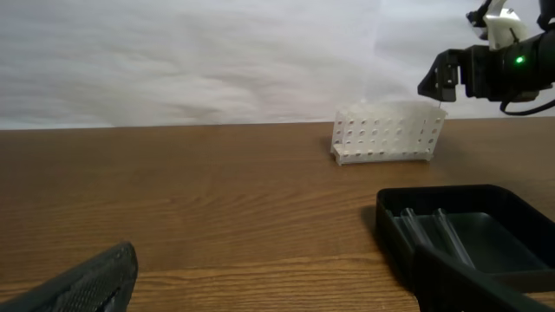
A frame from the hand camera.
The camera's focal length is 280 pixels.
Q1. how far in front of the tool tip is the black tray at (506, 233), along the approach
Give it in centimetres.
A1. 21.8 cm.

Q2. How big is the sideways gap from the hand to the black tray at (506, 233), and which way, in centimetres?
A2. Right 28.2 cm.

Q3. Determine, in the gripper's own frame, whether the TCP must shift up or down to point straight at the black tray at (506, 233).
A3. Down.

